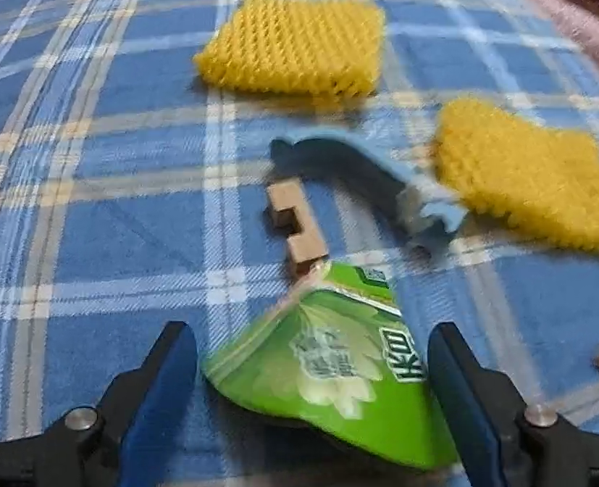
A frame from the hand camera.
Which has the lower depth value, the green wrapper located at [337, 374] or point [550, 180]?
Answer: green wrapper located at [337, 374]
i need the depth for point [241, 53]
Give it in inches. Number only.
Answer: 7.4
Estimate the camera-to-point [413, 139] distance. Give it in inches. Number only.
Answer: 7.2
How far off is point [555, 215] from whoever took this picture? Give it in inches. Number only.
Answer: 5.7
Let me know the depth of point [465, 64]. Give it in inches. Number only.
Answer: 8.7
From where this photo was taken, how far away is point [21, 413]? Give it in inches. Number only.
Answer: 4.4
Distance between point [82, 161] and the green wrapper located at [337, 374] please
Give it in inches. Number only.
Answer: 5.3
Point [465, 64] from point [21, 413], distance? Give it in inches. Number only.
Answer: 10.2
